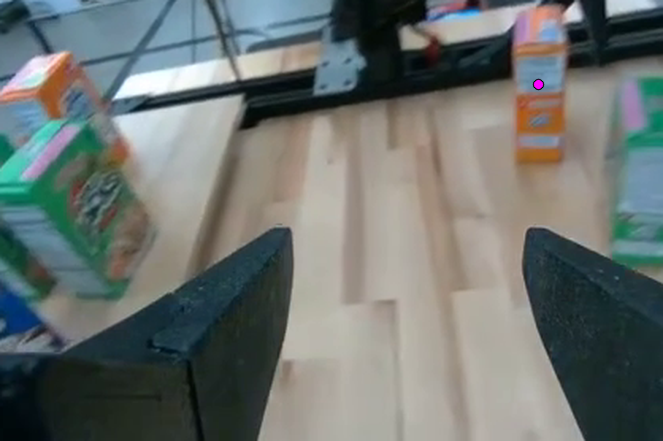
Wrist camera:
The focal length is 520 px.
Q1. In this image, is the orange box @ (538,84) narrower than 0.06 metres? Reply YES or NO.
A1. YES

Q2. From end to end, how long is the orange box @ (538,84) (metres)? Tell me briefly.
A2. Around 0.142 metres long.

